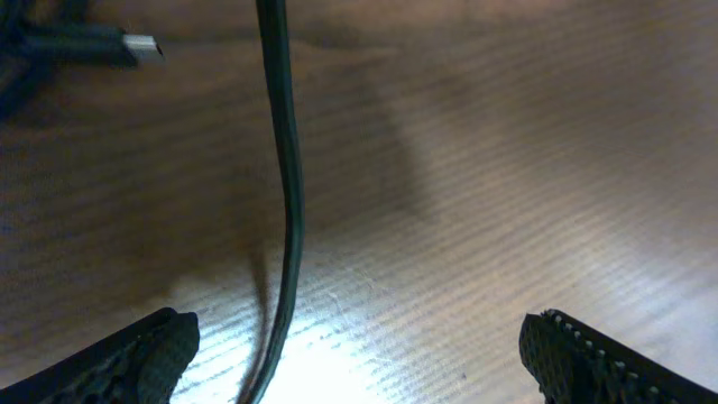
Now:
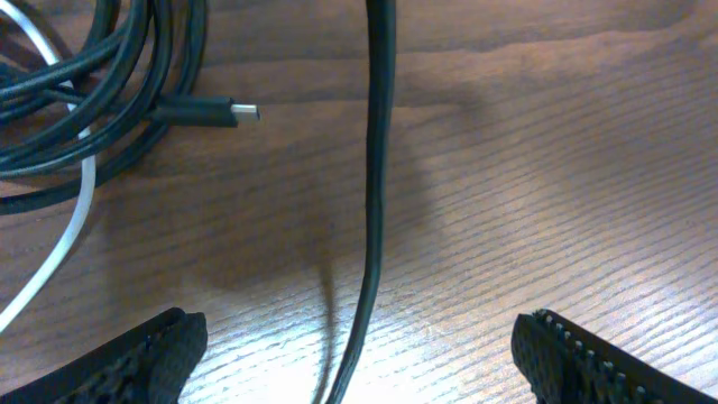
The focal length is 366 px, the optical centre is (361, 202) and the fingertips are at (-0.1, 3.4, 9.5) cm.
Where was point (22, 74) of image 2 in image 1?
out of view
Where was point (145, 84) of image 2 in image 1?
[8, 6]
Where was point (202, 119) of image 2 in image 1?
[88, 56]
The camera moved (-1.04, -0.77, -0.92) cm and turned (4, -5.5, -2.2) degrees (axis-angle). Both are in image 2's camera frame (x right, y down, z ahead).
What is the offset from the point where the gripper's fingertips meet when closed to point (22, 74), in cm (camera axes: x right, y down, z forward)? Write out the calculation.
Match in image 1: out of view, so can't triangulate
Depth by eye: about 10.4 cm
Right of the camera: about -9.8 cm
Down from the camera: about -3.7 cm
Offset = (right, down, depth) - fingertips = (-9.8, -3.7, 10.4) - (-0.1, 3.4, 9.5) = (-9.7, -7.1, 0.9) cm
Would the fingertips close on that exact spot? no
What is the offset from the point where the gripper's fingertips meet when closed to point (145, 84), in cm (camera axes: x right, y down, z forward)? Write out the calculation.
Match in image 1: (8, 6)
Lens distortion: small
With the camera's turn undone = (8, 6) rotated by (-4, 5.5, 2.2) degrees = (86, 40)
Disparity in x = 86 - 145 = -59 px
Pixels from centre = 86 - 361 = -275 px
Depth = (focal length * move right - pixels from centre * move ahead) / disparity = (366 * (-1.04) - (-275) * (-0.92)) / (-59) = (-380.64 - 253) / (-59) = -633.64 / (-59) = 10.7 cm
Right of the camera = (x - centre x) * depth / focal length = (145 - 361) * 10.7 / 366 = -6.3 cm
Down from the camera = (y - centre y) * depth / focal length = (84 - 202) * 10.7 / 366 = -3.4 cm
Offset = (right, down, depth) - fingertips = (-6.3, -3.4, 10.7) - (-0.1, 3.4, 9.5) = (-6.2, -6.8, 1.2) cm
Would the fingertips close on that exact spot? no
